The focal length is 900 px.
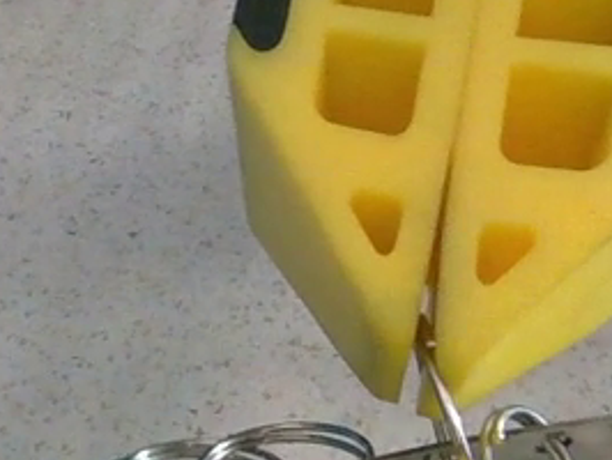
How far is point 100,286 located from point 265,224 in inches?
12.04

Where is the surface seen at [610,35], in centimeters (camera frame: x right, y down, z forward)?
(3.2, -2.0, 9.7)

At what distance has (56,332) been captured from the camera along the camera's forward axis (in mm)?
387

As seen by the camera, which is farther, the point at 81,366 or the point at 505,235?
the point at 81,366

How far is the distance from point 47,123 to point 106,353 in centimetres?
16.0

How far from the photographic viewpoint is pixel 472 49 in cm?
9.3

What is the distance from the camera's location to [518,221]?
8.9 centimetres

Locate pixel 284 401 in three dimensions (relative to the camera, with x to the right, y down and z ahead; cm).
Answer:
(-0.9, 6.7, 35.4)

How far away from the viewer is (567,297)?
0.09 metres

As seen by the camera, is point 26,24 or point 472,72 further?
point 26,24

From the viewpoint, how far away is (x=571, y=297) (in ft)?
0.30

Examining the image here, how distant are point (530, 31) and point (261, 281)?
0.985ft

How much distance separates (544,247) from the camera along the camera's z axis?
88 millimetres

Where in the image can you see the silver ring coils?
[288,454]

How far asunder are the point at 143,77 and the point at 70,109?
0.148 feet

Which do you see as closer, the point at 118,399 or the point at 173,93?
the point at 118,399

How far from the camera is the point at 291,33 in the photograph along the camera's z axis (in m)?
0.10

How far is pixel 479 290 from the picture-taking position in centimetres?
8.8
